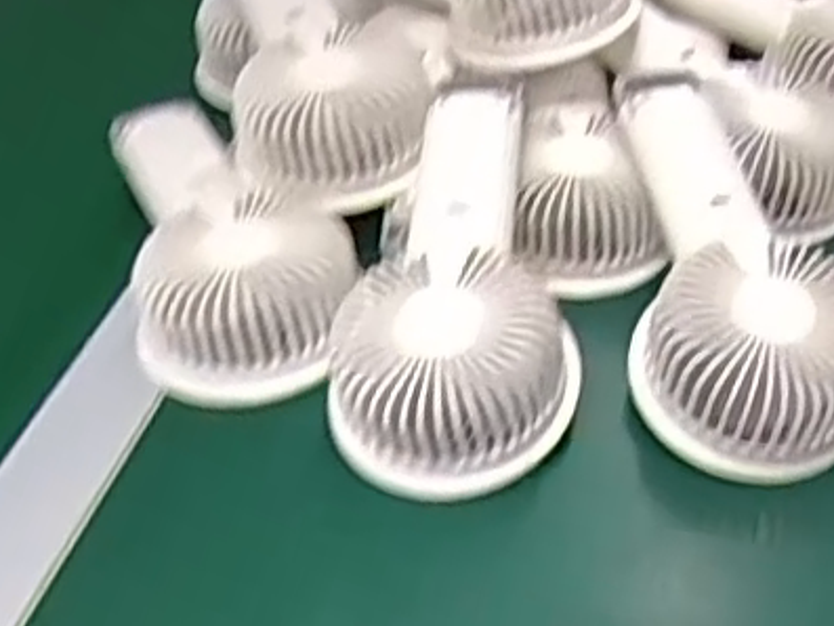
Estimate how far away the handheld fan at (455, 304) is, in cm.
45.6
